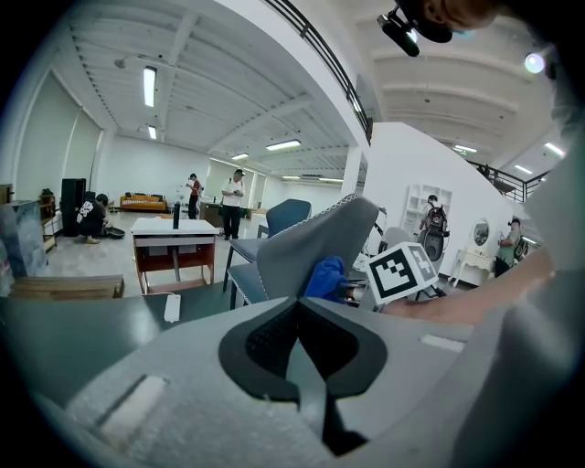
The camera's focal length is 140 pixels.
measured distance the surface at [389, 172] to the surface at [171, 240]	165.4 inches
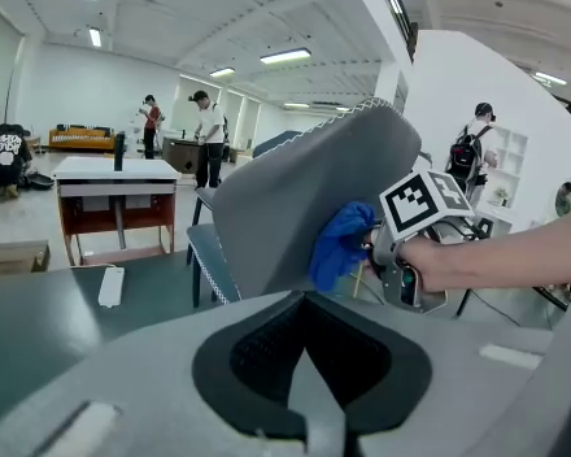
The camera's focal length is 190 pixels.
measured distance the surface at [184, 42] to the surface at [327, 214]	205.7 inches
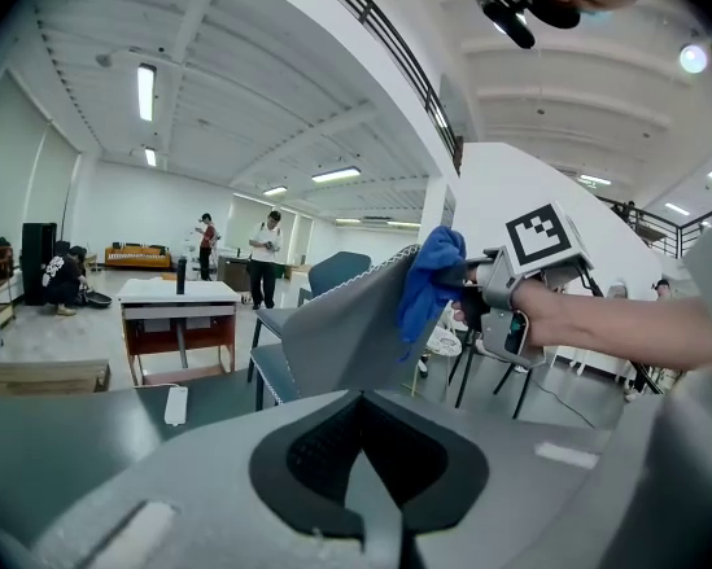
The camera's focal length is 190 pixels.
measured distance the surface at [480, 156] to the surface at [230, 184]	242.8 inches
